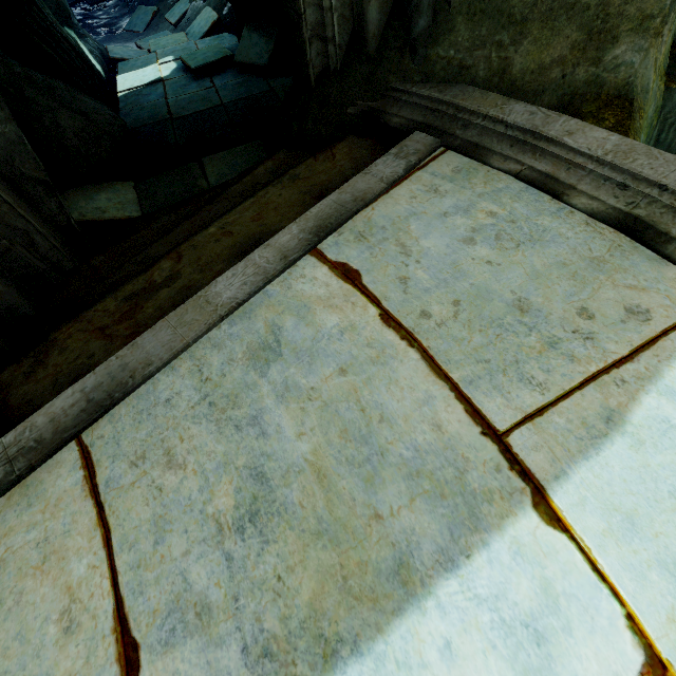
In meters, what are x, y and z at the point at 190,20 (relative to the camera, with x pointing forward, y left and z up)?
(7.57, 3.30, 7.11)

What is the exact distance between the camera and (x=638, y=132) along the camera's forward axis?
225cm

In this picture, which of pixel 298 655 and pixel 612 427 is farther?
pixel 612 427

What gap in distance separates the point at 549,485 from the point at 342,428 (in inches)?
29.9

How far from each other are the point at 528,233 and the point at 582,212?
332 millimetres

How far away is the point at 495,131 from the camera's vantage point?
214cm

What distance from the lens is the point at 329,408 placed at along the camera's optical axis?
1422 millimetres

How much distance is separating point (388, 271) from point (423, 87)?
5.32 feet

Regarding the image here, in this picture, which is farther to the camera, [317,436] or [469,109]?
[469,109]

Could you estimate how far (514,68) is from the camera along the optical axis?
226 centimetres

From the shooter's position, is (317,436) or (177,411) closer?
(317,436)

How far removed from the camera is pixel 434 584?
107 centimetres

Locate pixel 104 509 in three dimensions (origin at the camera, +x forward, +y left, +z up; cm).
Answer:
(131, 90, -66)

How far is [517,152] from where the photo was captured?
6.82 feet

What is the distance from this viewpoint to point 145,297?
80.4 inches

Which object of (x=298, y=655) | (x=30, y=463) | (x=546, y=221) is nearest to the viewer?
(x=298, y=655)

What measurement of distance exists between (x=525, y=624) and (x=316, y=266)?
5.43 ft

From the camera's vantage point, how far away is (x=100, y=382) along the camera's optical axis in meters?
1.57

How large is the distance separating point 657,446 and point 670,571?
0.39m

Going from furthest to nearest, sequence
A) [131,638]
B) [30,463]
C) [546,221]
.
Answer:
[546,221]
[30,463]
[131,638]

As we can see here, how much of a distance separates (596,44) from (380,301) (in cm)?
220

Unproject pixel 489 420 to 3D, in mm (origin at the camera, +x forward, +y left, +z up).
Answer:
(1320, -592, -324)

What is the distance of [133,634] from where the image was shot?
1090 mm
